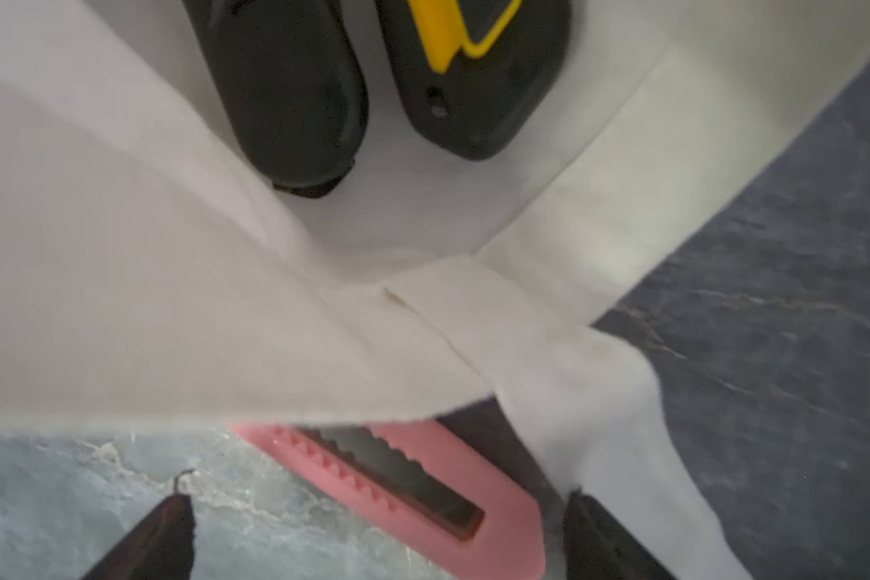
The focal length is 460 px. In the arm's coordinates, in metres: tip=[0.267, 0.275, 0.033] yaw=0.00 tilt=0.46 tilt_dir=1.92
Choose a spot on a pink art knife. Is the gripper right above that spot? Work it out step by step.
Pink art knife: at (432, 513)
Going straight down, the gripper lands at: (383, 496)
Offset right in the image: about 0.011 m
Offset up in the image: about -0.005 m
Image right, in the arm's axes = (cos(yaw), sin(yaw)) = (cos(0.00), sin(0.00)) = (1.000, 0.000)
Image up, in the arm's axes = (-sin(yaw), cos(yaw)) = (0.000, 1.000)
Move = offset right * image right + offset up * image up = 0.011 * (1.000, 0.000) + (-0.005) * (0.000, 1.000) = (0.011, -0.005) m
Goal = tip + move = (0.267, 0.275) + (0.011, -0.005) = (0.278, 0.270) m
Distance to move = sqrt(0.011^2 + (-0.005)^2) = 0.012 m
Lined up (within 0.02 m)? 0.012 < 0.02, so yes
